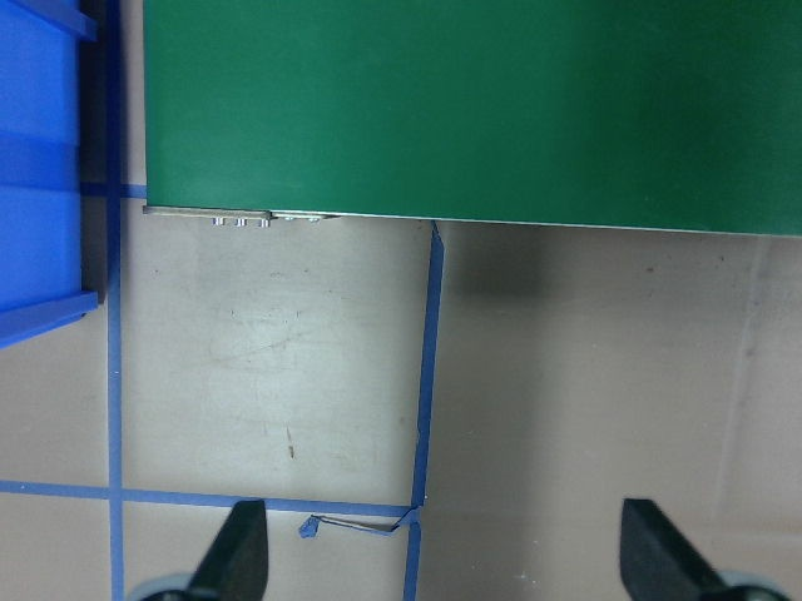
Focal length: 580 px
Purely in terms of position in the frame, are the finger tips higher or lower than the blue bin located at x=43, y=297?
lower
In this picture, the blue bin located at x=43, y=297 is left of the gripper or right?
left
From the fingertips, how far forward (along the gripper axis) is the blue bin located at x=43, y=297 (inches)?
9 in
